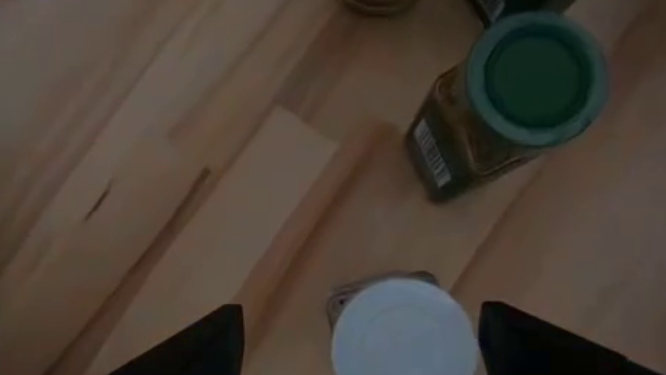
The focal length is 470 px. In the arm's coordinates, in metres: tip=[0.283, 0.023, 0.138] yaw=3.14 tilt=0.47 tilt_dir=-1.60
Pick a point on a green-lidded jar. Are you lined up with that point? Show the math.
Green-lidded jar: at (533, 74)
Spot straight below the gripper: (354, 320)
Error right in the picture ~ 0.059 m
Error up in the picture ~ 0.078 m
Picture right, in the arm's axes = (cos(yaw), sin(yaw)) = (cos(3.14), sin(3.14)) = (-1.000, 0.002)
Picture up, in the arm's axes = (-sin(yaw), cos(yaw)) = (-0.002, -1.000)
Move = error right * picture right + error up * picture up = 0.059 * (-1.000, 0.002) + 0.078 * (-0.002, -1.000) = (-0.059, -0.078) m
New position = tip + move = (0.283, 0.023) + (-0.059, -0.078) = (0.224, -0.055) m
Distance to move = sqrt((-0.059)**2 + (-0.078)**2) = 0.098 m
Lined up (within 0.02 m)? 0.098 >= 0.02, so no
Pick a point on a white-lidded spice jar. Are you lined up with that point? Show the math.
White-lidded spice jar: at (403, 348)
Spot straight below the gripper: (354, 320)
Error right in the picture ~ 0.015 m
Error up in the picture ~ -0.008 m
Picture right, in the arm's axes = (cos(yaw), sin(yaw)) = (cos(3.14), sin(3.14)) = (-1.000, 0.002)
Picture up, in the arm's axes = (-sin(yaw), cos(yaw)) = (-0.002, -1.000)
Move = error right * picture right + error up * picture up = 0.015 * (-1.000, 0.002) + (-0.008) * (-0.002, -1.000) = (-0.015, 0.008) m
New position = tip + move = (0.283, 0.023) + (-0.015, 0.008) = (0.268, 0.031) m
Distance to move = sqrt((-0.015)**2 + 0.008**2) = 0.017 m
Lined up (within 0.02 m)? 0.017 < 0.02, so yes
